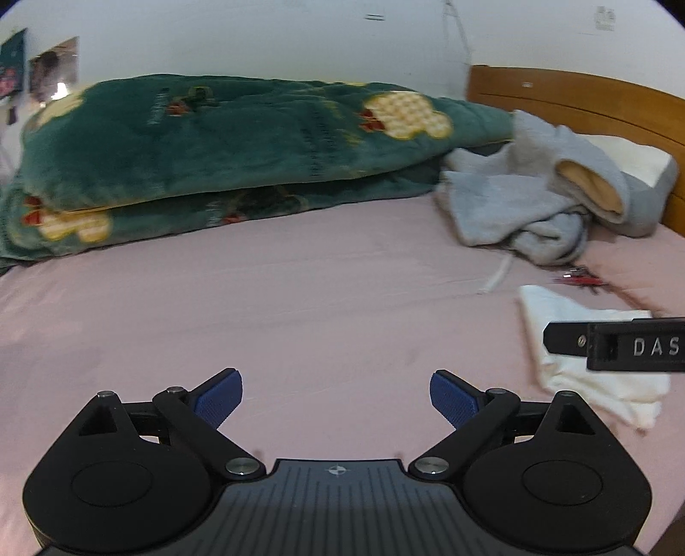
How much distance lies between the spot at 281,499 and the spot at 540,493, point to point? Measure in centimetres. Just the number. 5.0
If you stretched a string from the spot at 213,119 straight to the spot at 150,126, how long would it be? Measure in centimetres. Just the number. 14.7
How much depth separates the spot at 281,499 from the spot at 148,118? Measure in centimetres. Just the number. 49.2
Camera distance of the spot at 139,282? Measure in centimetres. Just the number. 43.7
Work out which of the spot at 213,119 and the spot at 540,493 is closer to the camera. spot at 540,493
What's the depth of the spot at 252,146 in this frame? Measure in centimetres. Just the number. 57.1
